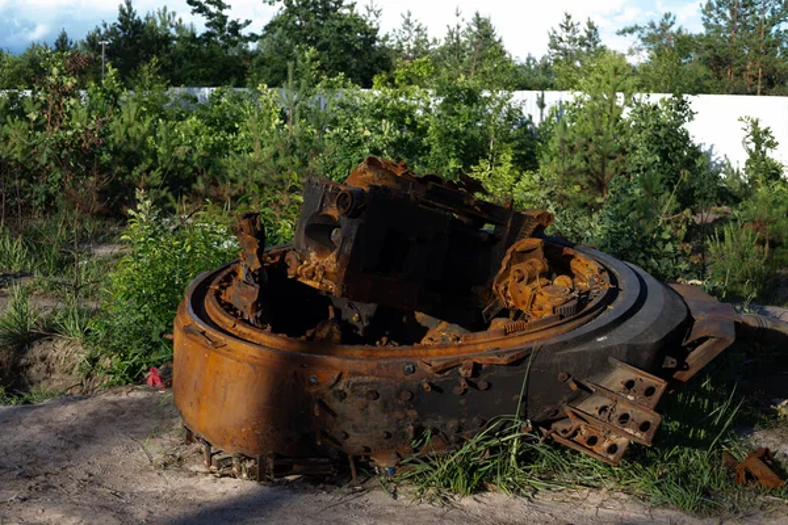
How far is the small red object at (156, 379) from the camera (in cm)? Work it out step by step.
Edges: (156, 366), (156, 388)
Real size ≈ 14.7 cm
Apparent size = 388 - 366 = 22 px
Focal length ≈ 890 px
Depth = focal length * real size / apparent size = 890 * 14.7 / 22 = 594.7 cm
